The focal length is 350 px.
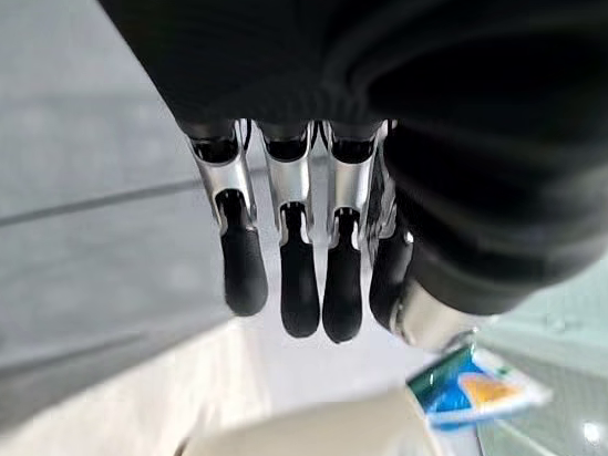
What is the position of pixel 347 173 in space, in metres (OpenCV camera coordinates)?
(0.015, -0.019, 0.123)

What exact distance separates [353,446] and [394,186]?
0.16 metres

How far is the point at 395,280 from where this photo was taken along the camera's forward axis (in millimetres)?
124

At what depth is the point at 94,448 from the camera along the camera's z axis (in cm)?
8.9

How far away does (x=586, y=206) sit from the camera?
0.153 ft

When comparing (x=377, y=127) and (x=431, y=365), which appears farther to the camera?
(x=431, y=365)

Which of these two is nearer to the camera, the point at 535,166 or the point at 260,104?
the point at 535,166

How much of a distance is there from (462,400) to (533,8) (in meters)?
0.22

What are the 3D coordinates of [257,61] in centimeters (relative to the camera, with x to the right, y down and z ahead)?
(-0.8, -2.9, 6.4)

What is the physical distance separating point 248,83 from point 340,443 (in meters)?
0.18

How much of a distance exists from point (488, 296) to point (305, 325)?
0.253ft

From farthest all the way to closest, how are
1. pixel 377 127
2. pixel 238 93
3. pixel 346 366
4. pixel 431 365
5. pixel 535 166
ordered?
pixel 346 366
pixel 431 365
pixel 377 127
pixel 238 93
pixel 535 166

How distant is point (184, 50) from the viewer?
0.215 feet

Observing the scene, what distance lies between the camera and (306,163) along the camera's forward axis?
0.14 metres

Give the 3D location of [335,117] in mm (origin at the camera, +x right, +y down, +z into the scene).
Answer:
(7, -22, 73)

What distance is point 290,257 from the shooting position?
13.8 cm

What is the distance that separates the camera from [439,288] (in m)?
0.08

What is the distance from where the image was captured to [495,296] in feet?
0.24

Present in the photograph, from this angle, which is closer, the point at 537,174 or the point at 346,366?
the point at 537,174

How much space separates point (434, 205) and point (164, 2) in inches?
2.17

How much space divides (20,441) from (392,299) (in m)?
0.11

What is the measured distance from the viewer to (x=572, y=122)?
43 millimetres

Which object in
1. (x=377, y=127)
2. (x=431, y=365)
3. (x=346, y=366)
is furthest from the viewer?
(x=346, y=366)
